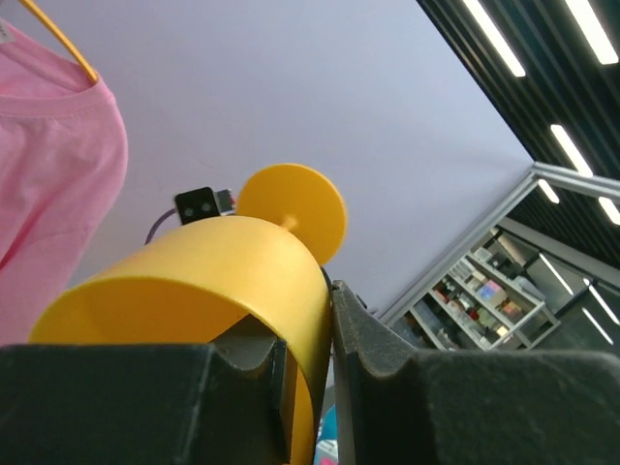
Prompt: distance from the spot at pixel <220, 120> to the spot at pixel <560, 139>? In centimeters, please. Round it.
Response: 318

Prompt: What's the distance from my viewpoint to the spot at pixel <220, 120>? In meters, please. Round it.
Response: 0.77

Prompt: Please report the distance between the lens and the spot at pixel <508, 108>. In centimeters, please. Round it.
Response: 324

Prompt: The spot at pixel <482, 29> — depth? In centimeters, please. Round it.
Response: 264

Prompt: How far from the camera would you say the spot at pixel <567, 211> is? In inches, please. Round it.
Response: 160

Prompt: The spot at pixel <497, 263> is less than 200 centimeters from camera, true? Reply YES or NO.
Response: NO.

